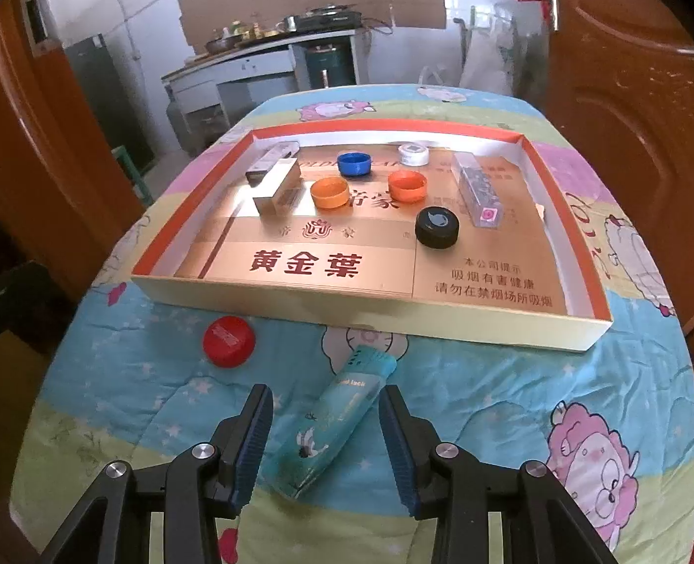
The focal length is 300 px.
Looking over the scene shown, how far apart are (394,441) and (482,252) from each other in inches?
5.68

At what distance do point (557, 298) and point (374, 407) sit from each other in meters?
0.135

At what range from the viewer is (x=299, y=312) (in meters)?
0.162

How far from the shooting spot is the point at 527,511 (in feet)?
0.159

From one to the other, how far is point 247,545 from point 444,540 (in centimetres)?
10.7

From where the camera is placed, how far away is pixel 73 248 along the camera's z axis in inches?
8.29

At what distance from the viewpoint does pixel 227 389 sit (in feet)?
0.491

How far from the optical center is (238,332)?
0.528 feet

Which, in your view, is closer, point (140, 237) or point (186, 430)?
point (186, 430)

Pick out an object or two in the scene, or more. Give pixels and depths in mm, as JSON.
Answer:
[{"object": "red cap", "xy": [229, 341], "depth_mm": 157}, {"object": "teal lighter", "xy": [334, 420], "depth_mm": 124}]

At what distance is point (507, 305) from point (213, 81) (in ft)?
6.384

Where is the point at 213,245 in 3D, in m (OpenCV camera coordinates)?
(-0.105, -0.031, 0.225)

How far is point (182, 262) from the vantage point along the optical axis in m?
0.221

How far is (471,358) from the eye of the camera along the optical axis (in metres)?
0.144

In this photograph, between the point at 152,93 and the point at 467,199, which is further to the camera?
the point at 152,93

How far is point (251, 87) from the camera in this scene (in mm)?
1673

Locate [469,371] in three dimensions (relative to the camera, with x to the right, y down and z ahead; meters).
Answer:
(0.062, 0.044, 0.139)

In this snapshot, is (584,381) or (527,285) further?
(527,285)
